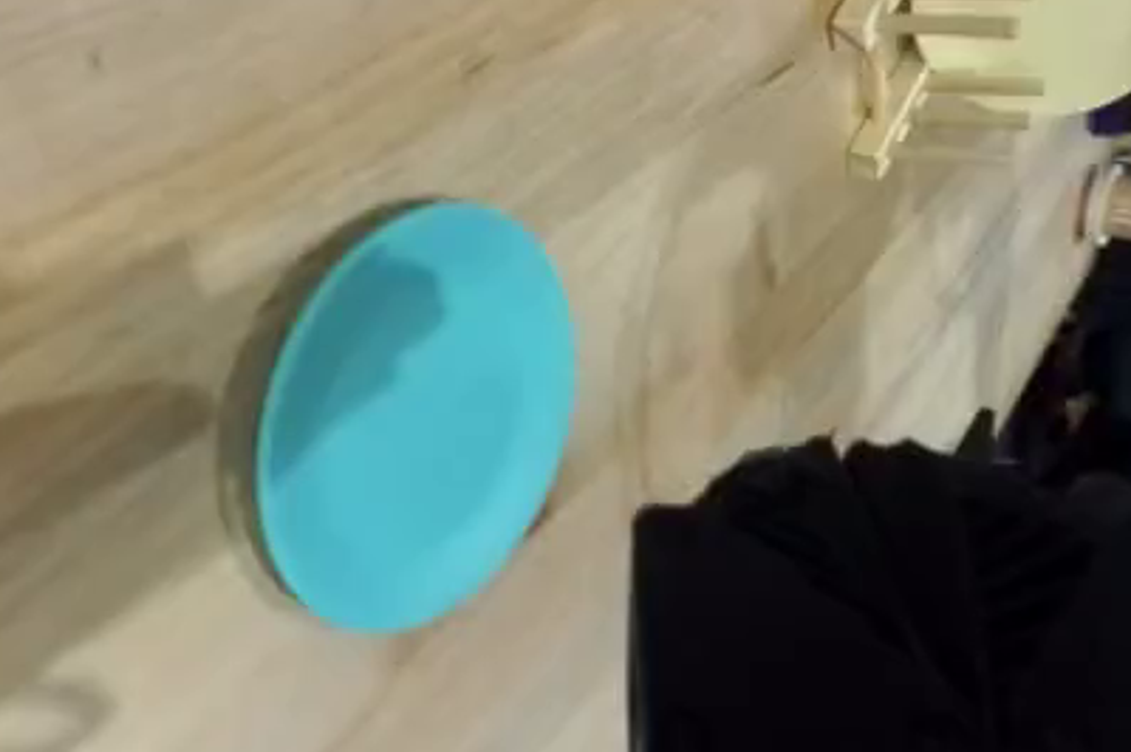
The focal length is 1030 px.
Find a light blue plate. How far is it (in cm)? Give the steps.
Location: (422, 383)
Opposite edges: (339, 622), (493, 209)
Size in pixels = sqrt((493 - 339)^2 + (622 - 209)^2) = 441 px
Physical size: about 11.2 cm
Depth = focal length * physical size / size in pixels = 1030 * 11.2 / 441 = 26.2 cm
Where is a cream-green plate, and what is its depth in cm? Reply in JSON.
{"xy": [1106, 9], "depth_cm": 44.7}
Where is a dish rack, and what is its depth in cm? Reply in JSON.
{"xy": [911, 97], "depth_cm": 49.0}
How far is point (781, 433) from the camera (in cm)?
49.1
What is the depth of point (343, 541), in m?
0.256
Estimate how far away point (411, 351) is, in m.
0.261
